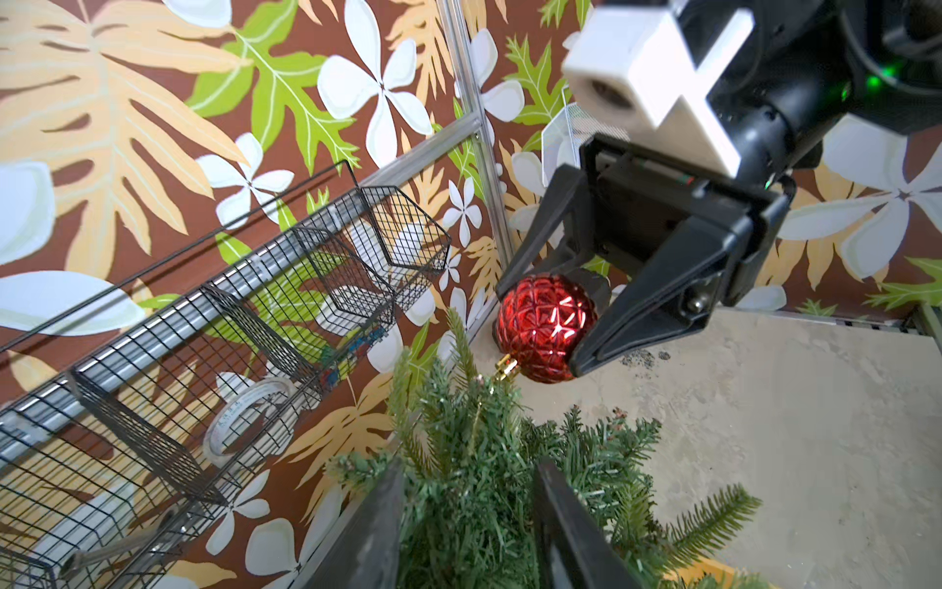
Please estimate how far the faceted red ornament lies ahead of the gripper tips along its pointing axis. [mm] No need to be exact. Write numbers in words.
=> seventy-six millimetres
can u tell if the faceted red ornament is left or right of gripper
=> right
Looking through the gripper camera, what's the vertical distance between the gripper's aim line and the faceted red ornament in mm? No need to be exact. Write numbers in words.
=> up nine millimetres
